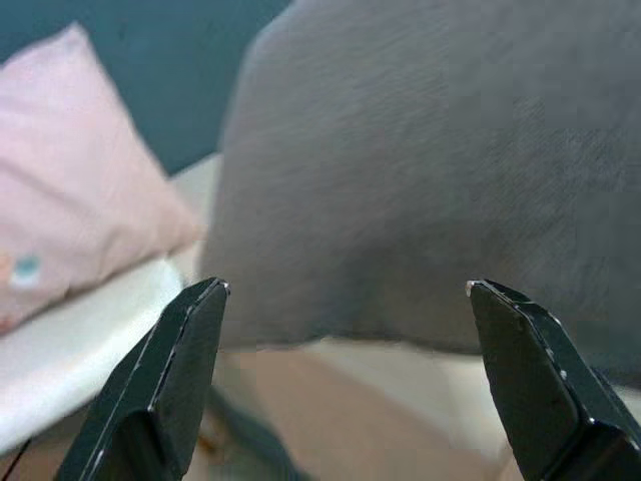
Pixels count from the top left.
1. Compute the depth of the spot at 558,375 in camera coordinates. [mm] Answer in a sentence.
The depth of the spot at 558,375 is 72 mm.
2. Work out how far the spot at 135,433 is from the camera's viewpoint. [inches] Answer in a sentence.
The spot at 135,433 is at a depth of 2.6 in.
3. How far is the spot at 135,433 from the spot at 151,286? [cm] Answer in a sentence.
The straight-line distance between the spot at 135,433 and the spot at 151,286 is 59.9 cm.
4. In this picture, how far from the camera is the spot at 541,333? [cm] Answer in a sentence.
The spot at 541,333 sits 7.9 cm from the camera.
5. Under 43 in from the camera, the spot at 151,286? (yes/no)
Yes
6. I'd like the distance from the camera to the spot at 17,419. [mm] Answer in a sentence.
The estimated depth of the spot at 17,419 from the camera is 453 mm.
